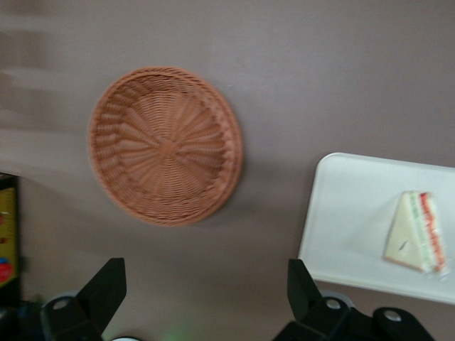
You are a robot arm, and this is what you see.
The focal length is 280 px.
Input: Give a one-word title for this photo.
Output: Tabletop
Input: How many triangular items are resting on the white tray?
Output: There is one triangular item on the tray.
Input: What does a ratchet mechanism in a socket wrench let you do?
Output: Turn a fastener without repositioning the wrench
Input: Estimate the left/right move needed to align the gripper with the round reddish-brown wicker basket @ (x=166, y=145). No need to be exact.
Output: 0.11 meters left
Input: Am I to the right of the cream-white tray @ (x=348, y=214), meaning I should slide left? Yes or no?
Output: No
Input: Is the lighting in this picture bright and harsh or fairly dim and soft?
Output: The lighting is fairly dim and soft, with gentle shadows on the surface.
